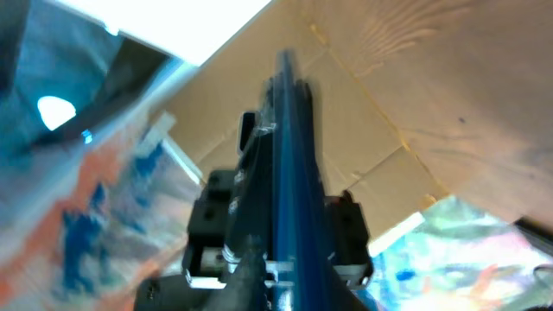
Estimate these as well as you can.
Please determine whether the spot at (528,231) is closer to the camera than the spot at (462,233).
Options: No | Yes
Yes
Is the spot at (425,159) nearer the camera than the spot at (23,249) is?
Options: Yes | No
Yes
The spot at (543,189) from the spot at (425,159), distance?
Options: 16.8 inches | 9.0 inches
16.8 inches
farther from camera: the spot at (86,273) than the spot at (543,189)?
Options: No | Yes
Yes
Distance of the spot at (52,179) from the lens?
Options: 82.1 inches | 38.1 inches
38.1 inches
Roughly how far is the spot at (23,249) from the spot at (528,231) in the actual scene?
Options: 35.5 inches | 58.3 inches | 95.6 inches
58.3 inches
